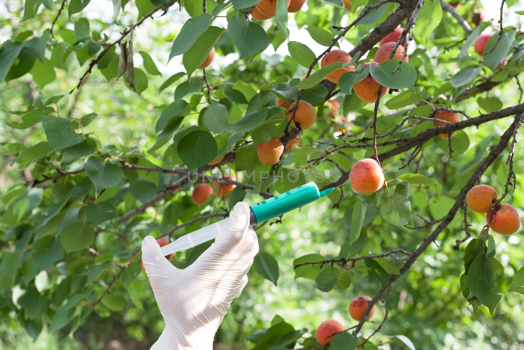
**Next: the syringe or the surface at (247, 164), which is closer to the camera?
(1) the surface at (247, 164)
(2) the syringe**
(2) the syringe

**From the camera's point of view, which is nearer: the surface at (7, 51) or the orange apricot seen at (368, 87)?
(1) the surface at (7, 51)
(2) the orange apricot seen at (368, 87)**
(2) the orange apricot seen at (368, 87)

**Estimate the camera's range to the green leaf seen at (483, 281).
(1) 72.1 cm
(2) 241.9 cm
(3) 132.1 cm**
(1) 72.1 cm

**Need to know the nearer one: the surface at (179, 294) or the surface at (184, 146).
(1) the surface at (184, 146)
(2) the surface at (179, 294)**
(2) the surface at (179, 294)

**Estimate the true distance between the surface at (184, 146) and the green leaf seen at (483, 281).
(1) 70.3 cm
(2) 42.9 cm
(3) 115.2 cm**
(2) 42.9 cm

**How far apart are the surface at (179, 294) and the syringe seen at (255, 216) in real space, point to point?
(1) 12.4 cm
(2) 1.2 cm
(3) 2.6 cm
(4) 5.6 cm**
(1) 12.4 cm

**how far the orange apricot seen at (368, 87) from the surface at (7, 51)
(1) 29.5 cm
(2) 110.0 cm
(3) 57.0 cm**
(3) 57.0 cm

